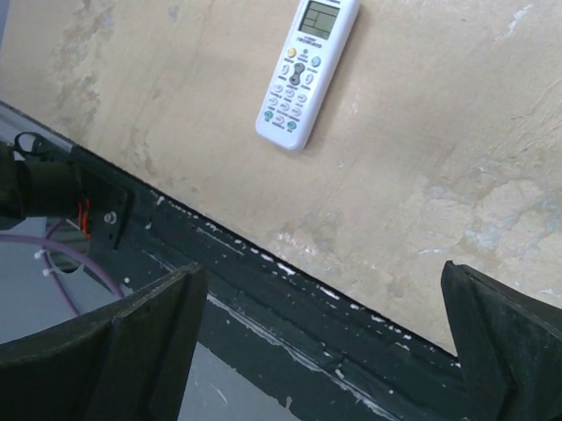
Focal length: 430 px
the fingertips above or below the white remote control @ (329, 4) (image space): below
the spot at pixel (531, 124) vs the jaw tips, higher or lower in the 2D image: higher
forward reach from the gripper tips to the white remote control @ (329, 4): 0.25 m
